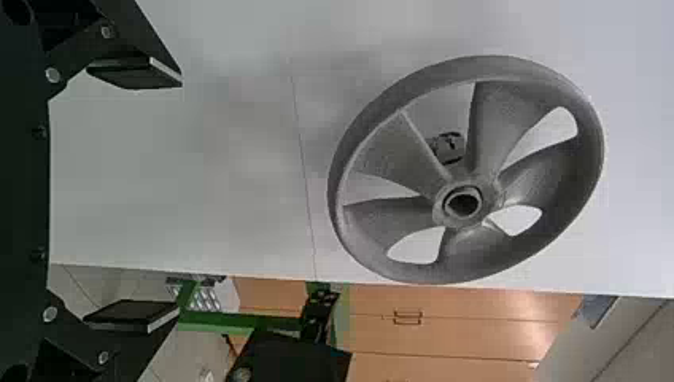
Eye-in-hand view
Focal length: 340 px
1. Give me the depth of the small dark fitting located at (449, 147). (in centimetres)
40.3 cm.
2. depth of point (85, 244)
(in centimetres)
65.3 cm.
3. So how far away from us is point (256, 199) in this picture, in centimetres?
53.9 cm.
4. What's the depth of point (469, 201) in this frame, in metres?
0.367 m.
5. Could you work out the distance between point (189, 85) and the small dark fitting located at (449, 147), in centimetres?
33.0 cm.
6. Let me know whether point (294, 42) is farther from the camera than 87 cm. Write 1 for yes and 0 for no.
0
